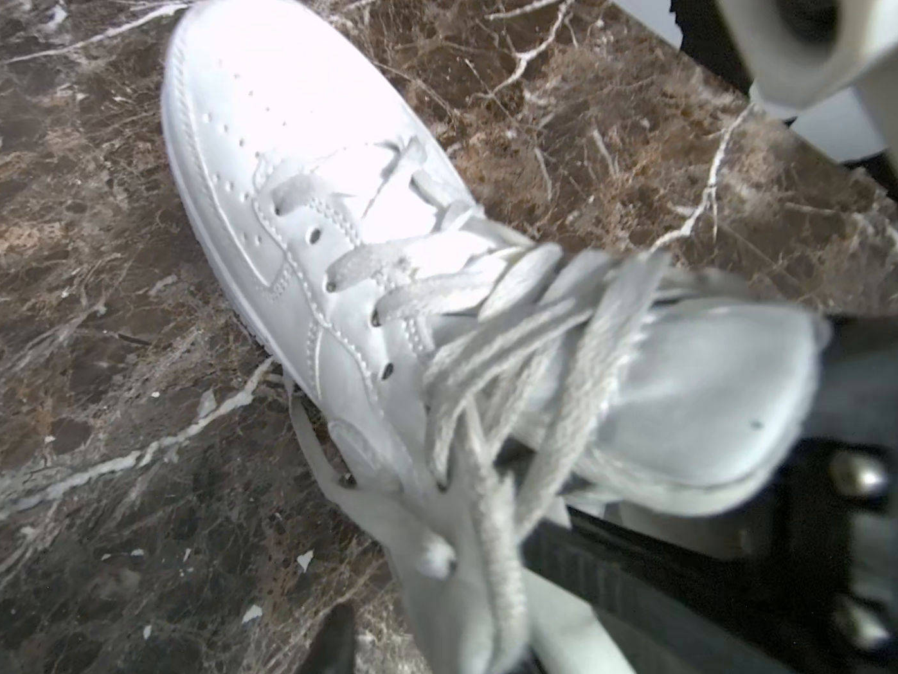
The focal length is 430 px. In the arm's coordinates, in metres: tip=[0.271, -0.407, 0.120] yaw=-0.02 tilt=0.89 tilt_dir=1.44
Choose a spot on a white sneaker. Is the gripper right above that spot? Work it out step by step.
White sneaker: at (451, 341)
Where the gripper would land: (372, 599)
Error right in the picture ≈ 0.007 m
Error up in the picture ≈ 0.051 m
Picture right, in the arm's axes = (cos(yaw), sin(yaw)) = (cos(-0.02), sin(-0.02)) = (1.000, -0.020)
Picture up, in the arm's axes = (-sin(yaw), cos(yaw)) = (0.020, 1.000)
Move = error right × picture right + error up × picture up = 0.007 × (1.000, -0.020) + 0.051 × (0.020, 1.000) = (0.008, 0.051) m
Goal = tip + move = (0.271, -0.407) + (0.008, 0.051) = (0.279, -0.356) m
Length of the move = √(0.008² + 0.051²) = 0.052 m
Lined up (within 0.02 m)? 0.052 ≥ 0.02, so no
